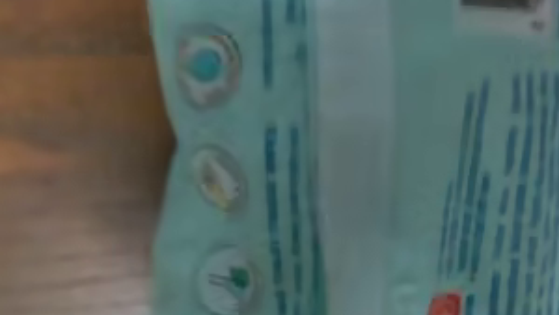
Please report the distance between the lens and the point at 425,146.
around 10.1 centimeters
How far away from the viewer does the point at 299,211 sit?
around 10.0 centimeters
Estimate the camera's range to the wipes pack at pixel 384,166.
around 10.0 centimeters
